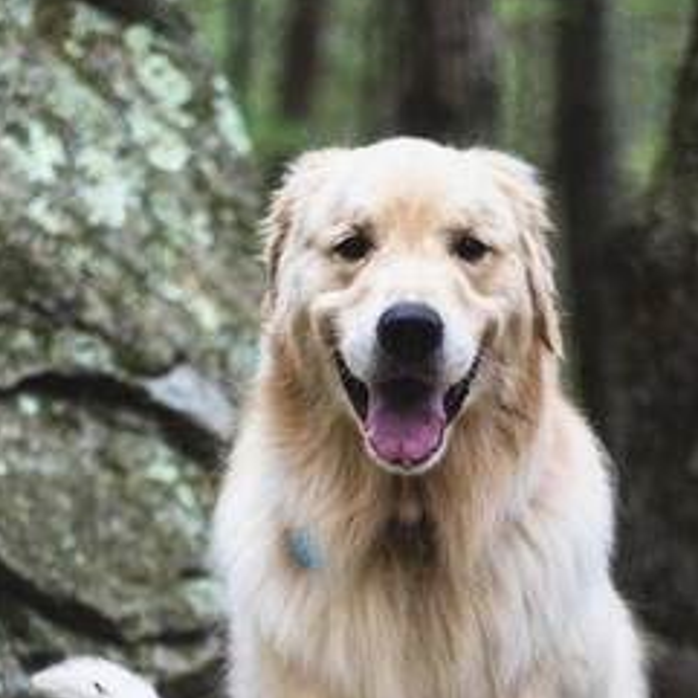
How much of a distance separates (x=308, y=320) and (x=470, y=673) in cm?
94

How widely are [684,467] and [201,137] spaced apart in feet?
7.74

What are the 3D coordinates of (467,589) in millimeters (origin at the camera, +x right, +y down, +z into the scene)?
(287, 579, 4533)

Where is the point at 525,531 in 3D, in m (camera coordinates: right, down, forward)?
(0.43, 0.45, 4.61)

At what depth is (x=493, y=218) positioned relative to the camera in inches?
181

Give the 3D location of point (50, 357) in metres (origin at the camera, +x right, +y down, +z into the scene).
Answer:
(-0.95, 0.03, 6.09)

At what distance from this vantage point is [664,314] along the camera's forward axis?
7661 millimetres

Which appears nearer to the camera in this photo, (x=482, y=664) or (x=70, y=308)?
(x=482, y=664)

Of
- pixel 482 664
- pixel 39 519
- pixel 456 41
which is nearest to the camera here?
pixel 482 664

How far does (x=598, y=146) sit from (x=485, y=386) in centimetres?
781

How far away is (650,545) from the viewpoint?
7.85 metres

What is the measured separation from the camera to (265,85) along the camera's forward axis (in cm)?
2302

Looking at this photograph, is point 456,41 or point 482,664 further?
point 456,41

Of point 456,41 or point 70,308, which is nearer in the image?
point 70,308

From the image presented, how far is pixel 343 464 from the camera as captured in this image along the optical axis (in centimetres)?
462

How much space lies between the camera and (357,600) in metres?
4.55

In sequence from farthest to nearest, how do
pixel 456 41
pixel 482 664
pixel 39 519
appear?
1. pixel 456 41
2. pixel 39 519
3. pixel 482 664

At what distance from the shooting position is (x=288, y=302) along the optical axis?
469 centimetres

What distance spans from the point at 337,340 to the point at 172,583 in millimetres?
1743

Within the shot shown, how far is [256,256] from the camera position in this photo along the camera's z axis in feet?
22.4

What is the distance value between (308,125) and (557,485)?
10331 mm

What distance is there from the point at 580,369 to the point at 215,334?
18.9ft

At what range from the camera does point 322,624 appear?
4551 mm
